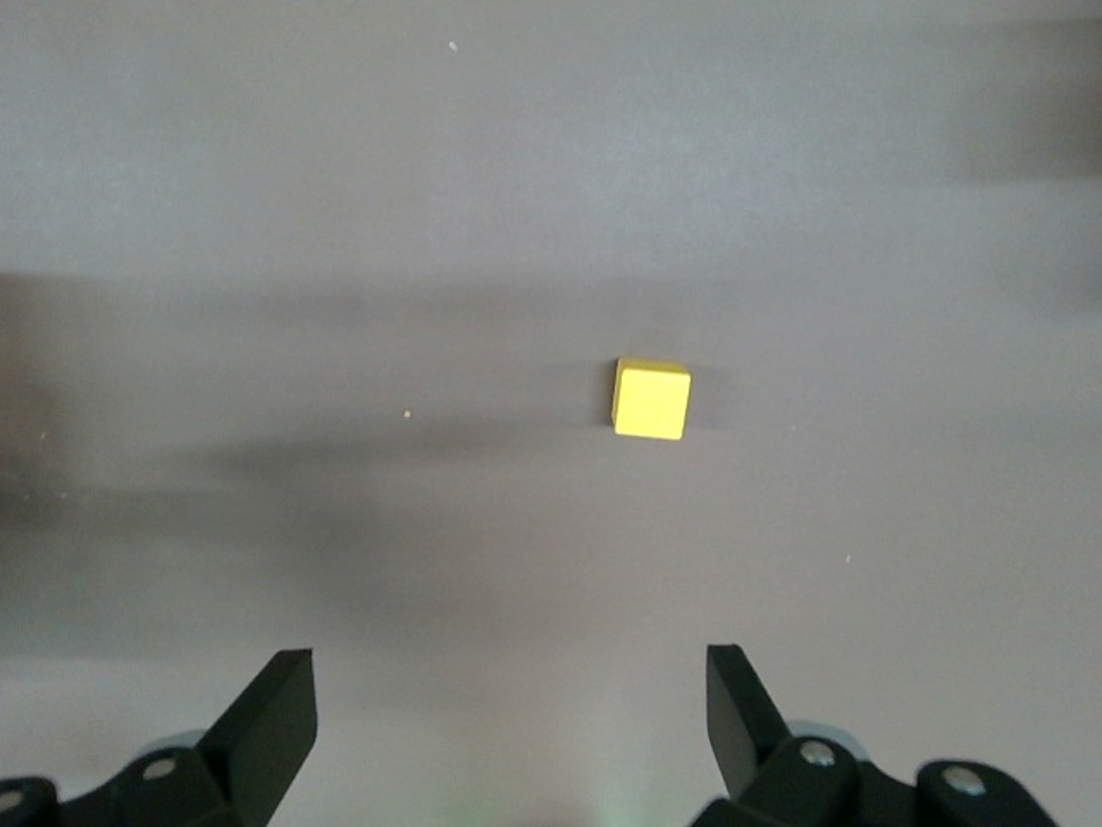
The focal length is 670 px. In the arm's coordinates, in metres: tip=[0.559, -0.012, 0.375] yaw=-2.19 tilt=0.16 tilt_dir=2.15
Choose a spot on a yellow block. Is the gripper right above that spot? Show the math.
Yellow block: pixel (651, 388)
Where the gripper would land: (563, 368)
Error right in the image ~ 0.066 m
Error up in the image ~ -0.006 m
Image right, in the arm's axes = (cos(yaw), sin(yaw)) = (cos(-2.19), sin(-2.19)) = (-0.580, -0.814)
Image up, in the arm's axes = (-sin(yaw), cos(yaw)) = (0.814, -0.580)
Move = error right * image right + error up * image up = 0.066 * (-0.580, -0.814) + (-0.006) * (0.814, -0.580) = (-0.043, -0.050) m
Target = tip + move = (0.559, -0.012) + (-0.043, -0.050) = (0.516, -0.062) m
Length of the move = sqrt((-0.043)**2 + (-0.050)**2) = 0.066 m
Lined up (within 0.02 m)? 0.066 >= 0.02, so no
